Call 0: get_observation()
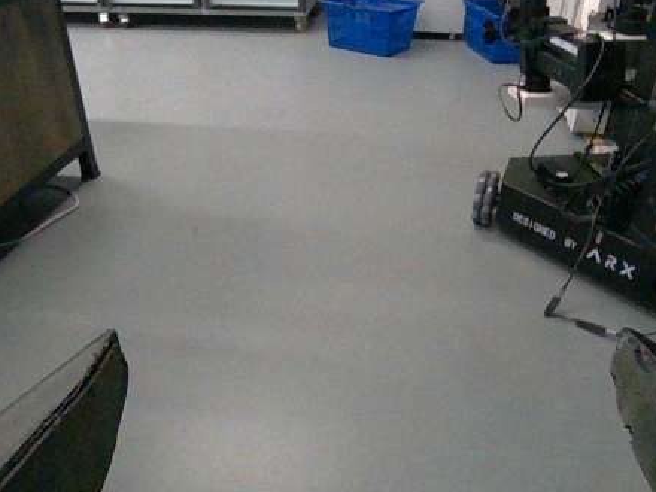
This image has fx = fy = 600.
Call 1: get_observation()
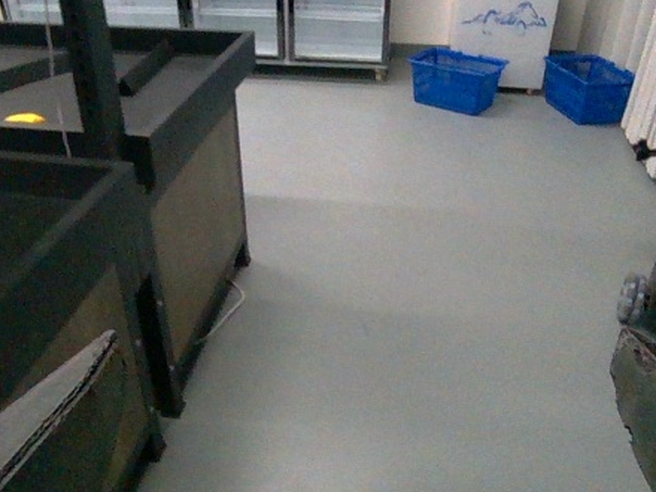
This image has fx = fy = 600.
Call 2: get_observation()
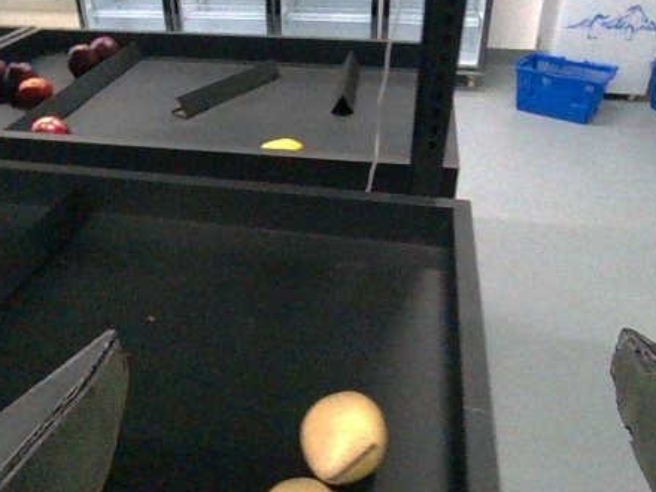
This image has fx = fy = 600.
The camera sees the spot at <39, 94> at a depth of 131.9 cm.
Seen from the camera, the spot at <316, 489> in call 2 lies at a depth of 48.1 cm.
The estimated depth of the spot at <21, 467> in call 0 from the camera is 7.2 cm.
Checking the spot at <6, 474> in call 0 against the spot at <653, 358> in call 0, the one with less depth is the spot at <6, 474> in call 0.
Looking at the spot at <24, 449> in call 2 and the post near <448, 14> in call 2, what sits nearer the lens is the spot at <24, 449> in call 2.
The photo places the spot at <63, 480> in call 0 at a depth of 8.1 cm.
